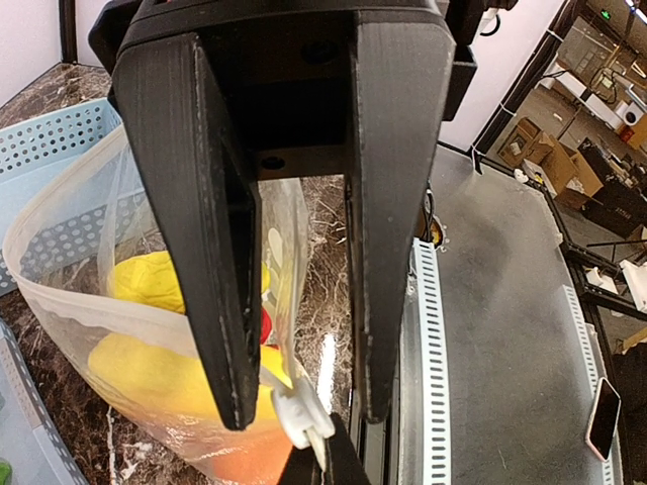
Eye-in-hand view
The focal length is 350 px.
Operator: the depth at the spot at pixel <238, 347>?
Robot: Around 0.065m
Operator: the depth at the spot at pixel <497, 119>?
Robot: Around 0.661m
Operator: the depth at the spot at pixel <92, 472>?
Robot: Around 0.220m
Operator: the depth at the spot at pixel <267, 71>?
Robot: Around 0.071m
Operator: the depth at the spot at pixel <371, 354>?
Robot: Around 0.061m
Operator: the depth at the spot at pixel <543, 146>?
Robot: Around 2.575m
